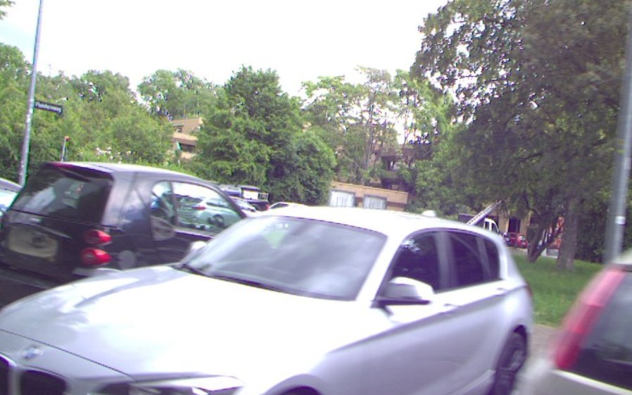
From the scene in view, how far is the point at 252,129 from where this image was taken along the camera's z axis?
154 feet

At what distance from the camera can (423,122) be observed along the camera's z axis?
7297 cm

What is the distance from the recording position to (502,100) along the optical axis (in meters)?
23.4

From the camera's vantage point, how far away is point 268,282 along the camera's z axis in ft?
13.6

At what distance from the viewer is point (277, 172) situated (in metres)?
50.2

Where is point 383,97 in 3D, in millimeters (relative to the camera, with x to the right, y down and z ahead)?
(7101, -9777, 71013)

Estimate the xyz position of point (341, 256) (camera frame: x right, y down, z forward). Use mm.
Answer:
(202, 425, 5176)

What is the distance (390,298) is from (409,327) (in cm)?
20

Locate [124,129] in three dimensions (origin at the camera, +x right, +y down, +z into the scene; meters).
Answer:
(-16.86, -5.79, 65.16)

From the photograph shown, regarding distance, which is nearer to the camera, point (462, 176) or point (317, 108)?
point (462, 176)

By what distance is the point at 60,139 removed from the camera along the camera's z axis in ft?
129

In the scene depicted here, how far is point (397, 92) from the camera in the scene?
73063 millimetres

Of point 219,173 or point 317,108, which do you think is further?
point 317,108

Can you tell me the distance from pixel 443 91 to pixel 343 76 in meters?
55.9

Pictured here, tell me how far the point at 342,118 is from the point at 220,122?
94.8ft

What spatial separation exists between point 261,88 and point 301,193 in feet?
24.5

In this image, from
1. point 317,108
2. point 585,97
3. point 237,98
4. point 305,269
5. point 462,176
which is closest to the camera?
point 305,269

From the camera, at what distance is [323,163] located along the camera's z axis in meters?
51.3

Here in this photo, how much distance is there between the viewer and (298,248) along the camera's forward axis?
17.3 ft

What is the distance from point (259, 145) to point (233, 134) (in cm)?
358

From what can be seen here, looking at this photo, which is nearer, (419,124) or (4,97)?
(4,97)

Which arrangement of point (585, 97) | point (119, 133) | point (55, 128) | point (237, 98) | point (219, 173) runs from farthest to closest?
point (119, 133)
point (237, 98)
point (219, 173)
point (55, 128)
point (585, 97)

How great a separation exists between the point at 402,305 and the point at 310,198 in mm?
46692
